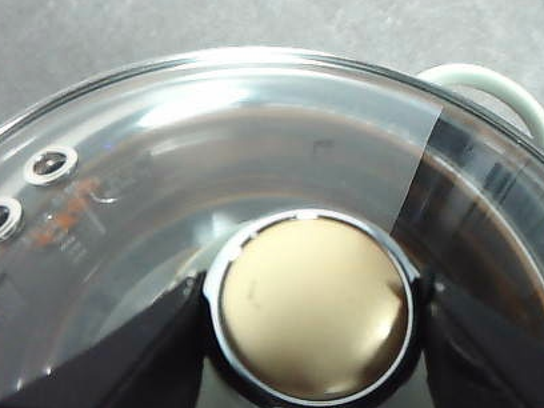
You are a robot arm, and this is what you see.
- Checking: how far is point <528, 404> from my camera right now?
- About 7.7 centimeters.
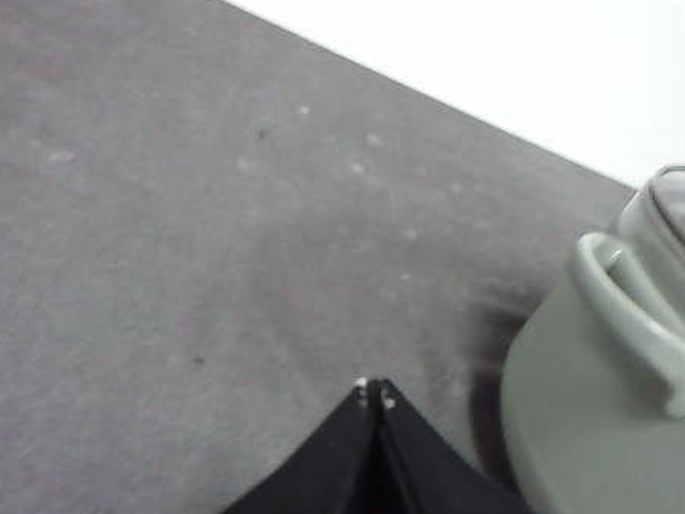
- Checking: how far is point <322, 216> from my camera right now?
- About 45.1 centimeters.
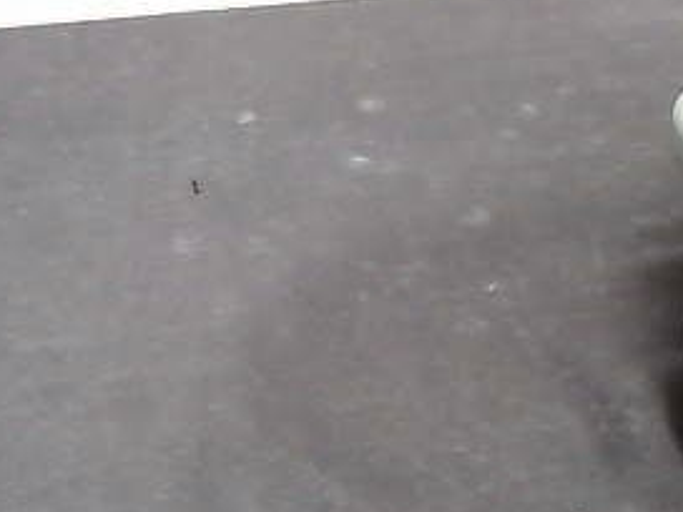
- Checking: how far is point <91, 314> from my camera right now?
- About 42.4 centimeters.
